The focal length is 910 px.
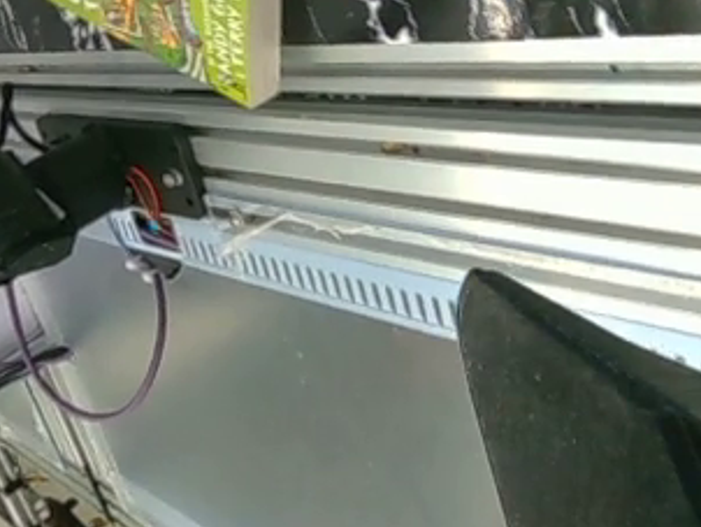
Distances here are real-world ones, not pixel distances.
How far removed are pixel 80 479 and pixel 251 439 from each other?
49.8cm

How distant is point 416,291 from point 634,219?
147mm

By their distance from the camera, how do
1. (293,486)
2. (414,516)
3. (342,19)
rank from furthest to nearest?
1. (293,486)
2. (414,516)
3. (342,19)

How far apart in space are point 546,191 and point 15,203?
343 millimetres

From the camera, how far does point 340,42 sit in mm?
462

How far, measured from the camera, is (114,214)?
725mm

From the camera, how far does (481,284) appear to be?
145 mm

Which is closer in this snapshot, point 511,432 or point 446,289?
point 511,432

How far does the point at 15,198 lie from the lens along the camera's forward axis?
578 millimetres

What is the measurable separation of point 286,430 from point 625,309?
34.1 cm

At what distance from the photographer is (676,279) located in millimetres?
407

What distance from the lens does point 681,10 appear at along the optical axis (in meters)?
0.34

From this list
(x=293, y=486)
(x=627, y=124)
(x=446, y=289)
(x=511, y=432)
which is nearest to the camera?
(x=511, y=432)

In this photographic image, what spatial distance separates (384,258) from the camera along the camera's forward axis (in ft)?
1.72

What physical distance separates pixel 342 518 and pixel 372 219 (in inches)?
11.74

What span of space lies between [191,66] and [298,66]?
0.220 feet

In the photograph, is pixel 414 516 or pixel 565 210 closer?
pixel 565 210

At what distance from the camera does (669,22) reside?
349mm

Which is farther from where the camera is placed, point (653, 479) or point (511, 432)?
point (511, 432)

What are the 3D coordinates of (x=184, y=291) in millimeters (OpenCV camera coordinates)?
(-130, 22, 706)

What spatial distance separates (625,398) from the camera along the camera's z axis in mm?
98

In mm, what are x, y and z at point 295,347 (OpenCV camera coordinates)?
(-39, 56, 636)

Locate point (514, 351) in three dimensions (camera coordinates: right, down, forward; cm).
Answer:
(2.2, 1.2, 13.0)
